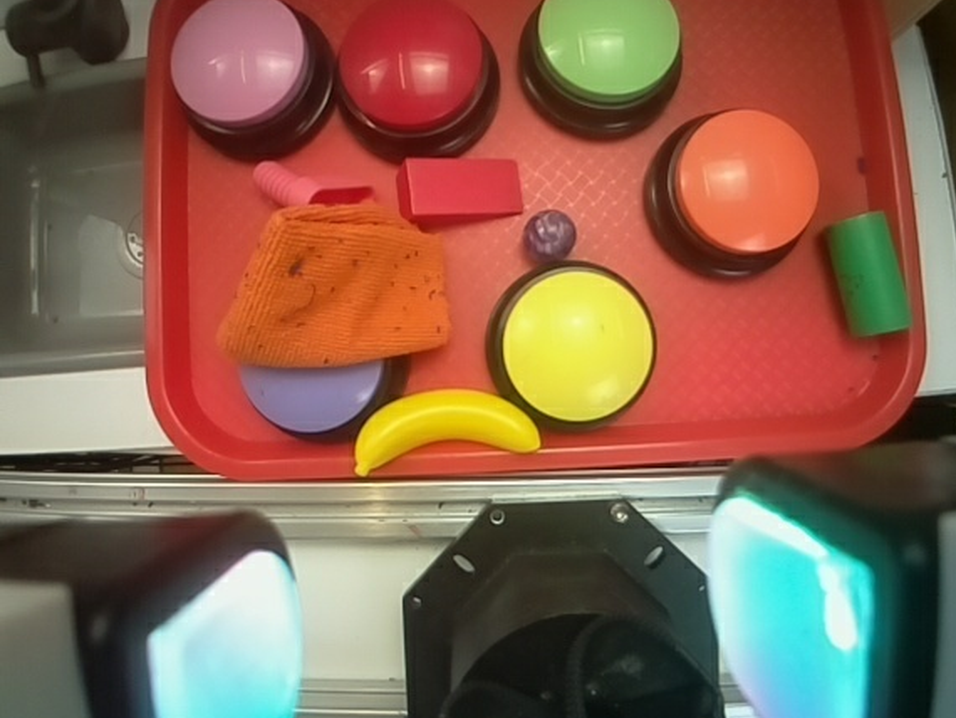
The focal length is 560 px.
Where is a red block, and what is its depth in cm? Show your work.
Position in the image: (441, 190)
Edge pixels: (398, 191), (520, 191)
Size in the image = 520 − 398 = 122 px
Real size ≈ 6.3 cm
Depth = focal length × real size ÷ size in the image = 560 × 6.3 ÷ 122 = 28.9 cm
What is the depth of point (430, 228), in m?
0.289
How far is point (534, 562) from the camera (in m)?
0.266
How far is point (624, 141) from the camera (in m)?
0.294
